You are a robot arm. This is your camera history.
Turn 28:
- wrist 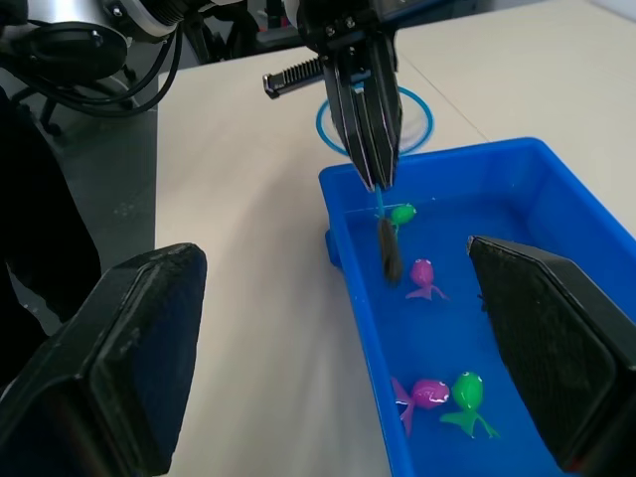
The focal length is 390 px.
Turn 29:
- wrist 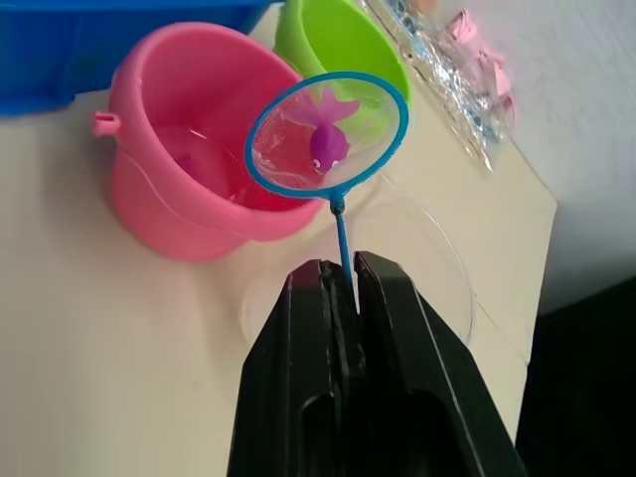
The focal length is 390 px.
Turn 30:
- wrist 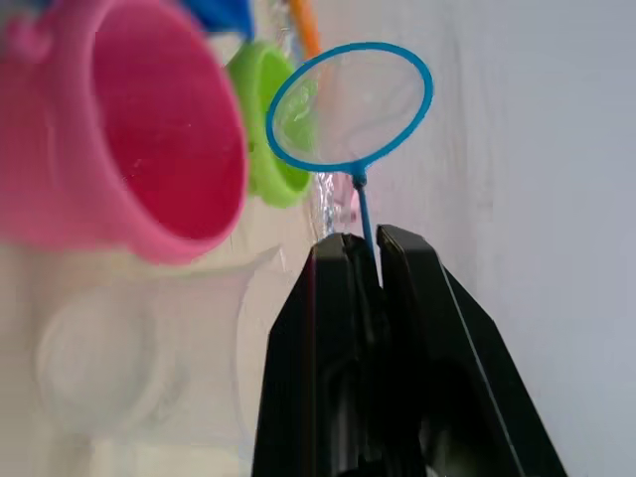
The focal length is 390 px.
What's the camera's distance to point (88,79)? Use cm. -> 11 cm
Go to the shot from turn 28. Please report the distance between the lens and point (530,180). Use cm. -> 33 cm
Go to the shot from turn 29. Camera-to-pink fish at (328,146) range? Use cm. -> 18 cm
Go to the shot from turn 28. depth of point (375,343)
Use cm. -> 22 cm
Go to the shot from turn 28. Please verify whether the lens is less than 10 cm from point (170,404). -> yep
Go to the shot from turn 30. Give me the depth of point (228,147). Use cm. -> 19 cm
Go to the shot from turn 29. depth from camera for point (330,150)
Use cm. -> 18 cm
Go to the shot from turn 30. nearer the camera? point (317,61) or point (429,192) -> point (317,61)
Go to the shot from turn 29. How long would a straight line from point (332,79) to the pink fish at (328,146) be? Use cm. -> 4 cm
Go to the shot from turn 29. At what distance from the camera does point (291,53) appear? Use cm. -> 25 cm
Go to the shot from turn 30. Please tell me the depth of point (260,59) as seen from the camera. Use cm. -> 25 cm
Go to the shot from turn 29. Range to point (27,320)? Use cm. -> 18 cm
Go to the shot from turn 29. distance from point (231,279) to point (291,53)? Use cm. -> 15 cm
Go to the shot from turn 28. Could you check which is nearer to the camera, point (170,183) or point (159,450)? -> point (159,450)
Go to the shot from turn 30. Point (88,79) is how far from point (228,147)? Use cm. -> 9 cm
